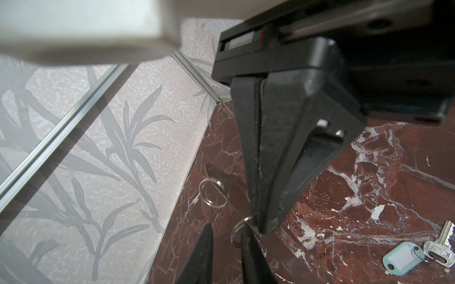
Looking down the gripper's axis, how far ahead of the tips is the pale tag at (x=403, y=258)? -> 61mm
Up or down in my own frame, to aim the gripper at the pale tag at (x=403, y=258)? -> down
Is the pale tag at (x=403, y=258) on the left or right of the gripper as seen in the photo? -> right
